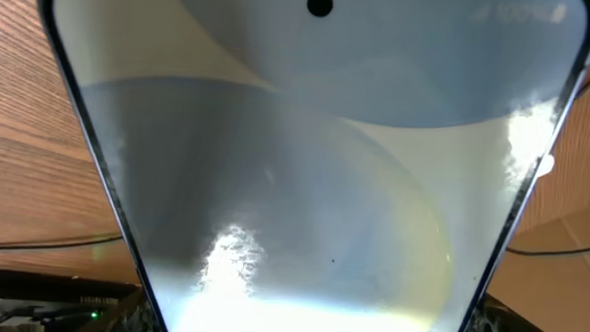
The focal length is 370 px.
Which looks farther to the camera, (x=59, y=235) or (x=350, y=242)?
(x=59, y=235)

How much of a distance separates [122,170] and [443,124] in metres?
0.057

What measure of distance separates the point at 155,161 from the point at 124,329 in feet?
0.115

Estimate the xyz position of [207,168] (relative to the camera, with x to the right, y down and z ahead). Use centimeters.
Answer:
(-1.6, 0.0, 6.7)

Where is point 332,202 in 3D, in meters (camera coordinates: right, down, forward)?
(0.007, 0.007, 0.069)

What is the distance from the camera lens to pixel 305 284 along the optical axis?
0.079 metres

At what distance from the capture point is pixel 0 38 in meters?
0.175

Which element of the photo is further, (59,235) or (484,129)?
(59,235)

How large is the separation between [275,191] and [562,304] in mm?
754

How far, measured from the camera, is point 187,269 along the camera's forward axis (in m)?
0.080

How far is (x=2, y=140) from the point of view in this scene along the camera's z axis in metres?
0.227

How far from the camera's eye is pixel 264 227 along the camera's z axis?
7.3 centimetres

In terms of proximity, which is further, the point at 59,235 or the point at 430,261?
the point at 59,235

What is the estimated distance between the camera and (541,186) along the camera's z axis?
1.614 feet

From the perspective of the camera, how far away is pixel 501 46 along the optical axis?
53 mm

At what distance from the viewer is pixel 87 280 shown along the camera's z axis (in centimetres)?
41.6

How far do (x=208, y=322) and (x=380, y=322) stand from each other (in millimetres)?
40

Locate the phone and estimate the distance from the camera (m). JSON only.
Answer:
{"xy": [318, 176], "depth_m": 0.067}
